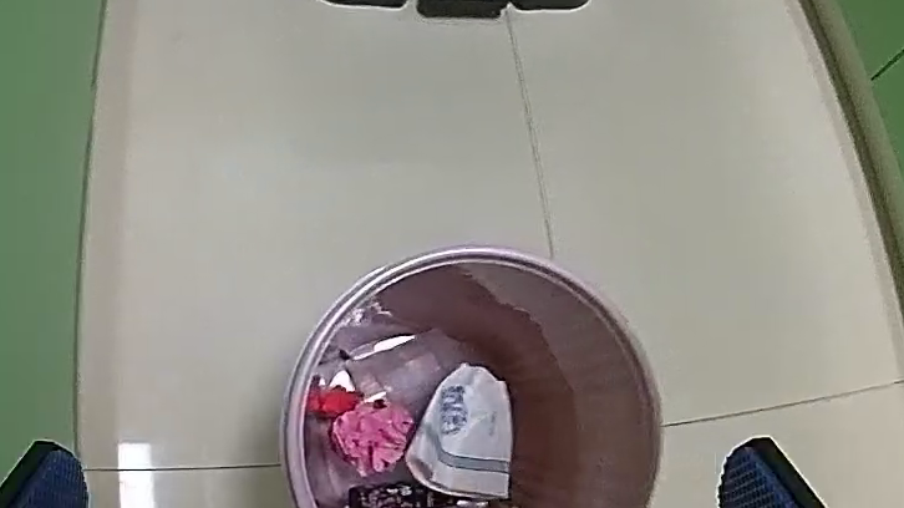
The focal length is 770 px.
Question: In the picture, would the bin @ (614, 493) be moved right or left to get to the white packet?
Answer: left

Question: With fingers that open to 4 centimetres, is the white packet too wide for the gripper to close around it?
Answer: yes

